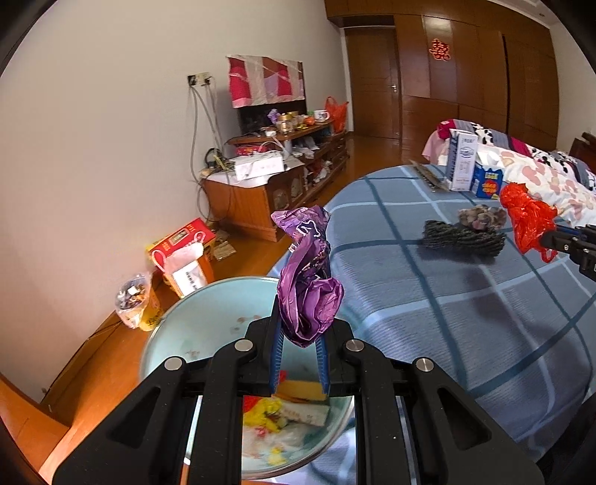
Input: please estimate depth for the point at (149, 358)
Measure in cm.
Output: About 18.8 cm from the camera.
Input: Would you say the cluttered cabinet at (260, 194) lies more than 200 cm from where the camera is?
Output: nope
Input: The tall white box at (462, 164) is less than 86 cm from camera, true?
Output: yep
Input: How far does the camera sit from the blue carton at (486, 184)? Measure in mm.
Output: The depth is 356 mm.
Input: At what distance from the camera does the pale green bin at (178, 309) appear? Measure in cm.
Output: Depth: 24.3 cm.
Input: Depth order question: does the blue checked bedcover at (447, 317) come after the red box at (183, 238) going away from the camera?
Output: nope
